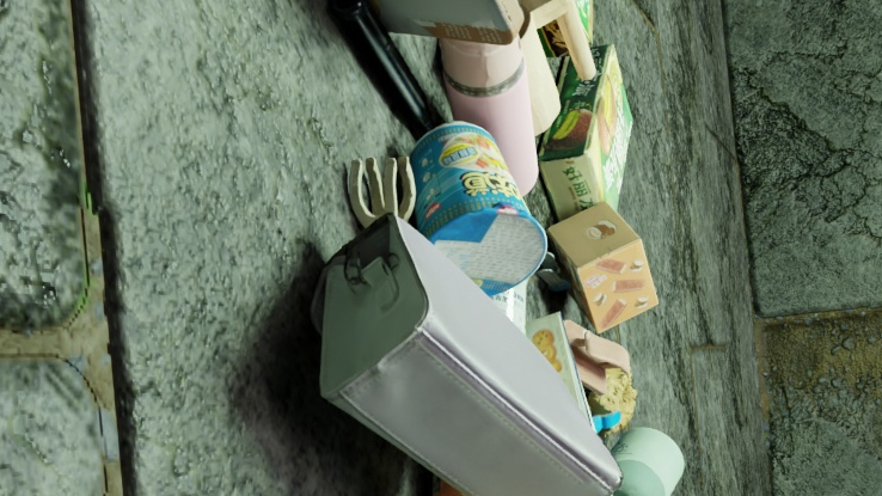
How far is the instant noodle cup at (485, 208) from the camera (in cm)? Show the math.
Endpoints: (429, 131), (515, 287)
Real size ≈ 13.5 cm
Size in pixels = √((515 - 429)² + (287 - 131)²) = 178 px
Focal length ≈ 1100 px
Depth = focal length · real size / size in pixels = 1100 · 13.5 / 178 = 83.4 cm
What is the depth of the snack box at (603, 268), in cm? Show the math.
Endpoints: (579, 211), (632, 317)
Real size ≈ 12.9 cm
Size in pixels = √((632 - 579)² + (317 - 211)²) = 119 px
Depth = focal length · real size / size in pixels = 1100 · 12.9 / 119 = 119.2 cm
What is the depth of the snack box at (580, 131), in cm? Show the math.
Endpoints: (600, 45), (571, 216)
Real size ≈ 20.4 cm
Size in pixels = √((600 - 571)² + (216 - 45)²) = 173 px
Depth = focal length · real size / size in pixels = 1100 · 20.4 / 173 = 129.7 cm
